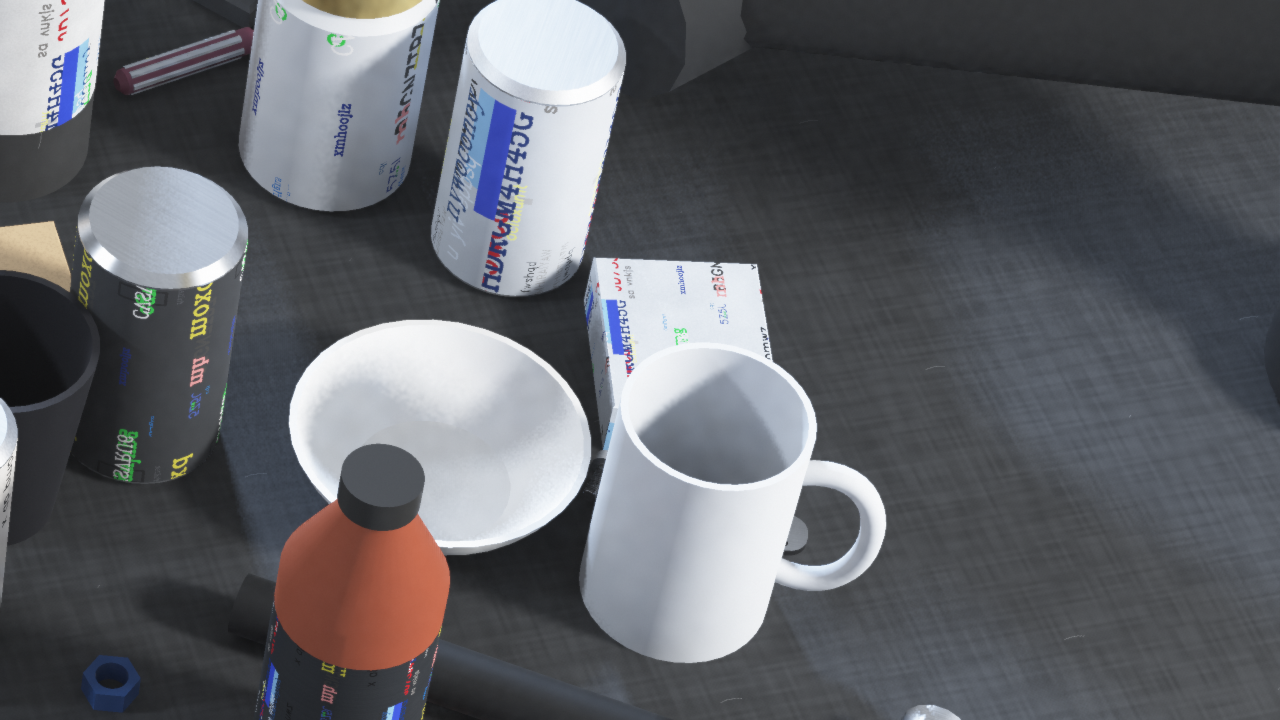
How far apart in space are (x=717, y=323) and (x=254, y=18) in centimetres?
26.9

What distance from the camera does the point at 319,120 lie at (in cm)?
192.5

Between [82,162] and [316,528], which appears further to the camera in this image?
[82,162]

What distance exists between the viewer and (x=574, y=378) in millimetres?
1929

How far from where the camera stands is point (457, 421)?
6.214 ft

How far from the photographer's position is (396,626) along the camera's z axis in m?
1.656

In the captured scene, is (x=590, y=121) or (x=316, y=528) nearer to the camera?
(x=316, y=528)

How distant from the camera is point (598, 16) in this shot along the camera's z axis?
1902mm

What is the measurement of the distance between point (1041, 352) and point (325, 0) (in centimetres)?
35.0

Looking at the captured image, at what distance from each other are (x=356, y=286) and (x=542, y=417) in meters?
0.115

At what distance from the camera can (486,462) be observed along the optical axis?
74.13 inches

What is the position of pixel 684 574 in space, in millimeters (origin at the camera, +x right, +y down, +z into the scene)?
(17, 84, 1794)

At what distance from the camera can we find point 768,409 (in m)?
1.819

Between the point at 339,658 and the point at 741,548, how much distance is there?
7.71 inches

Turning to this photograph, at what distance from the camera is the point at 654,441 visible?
1.841 m

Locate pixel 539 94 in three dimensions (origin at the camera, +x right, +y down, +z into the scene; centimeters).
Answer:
(-4.1, -10.8, 186.6)

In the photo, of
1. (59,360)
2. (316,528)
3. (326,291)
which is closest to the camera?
(316,528)
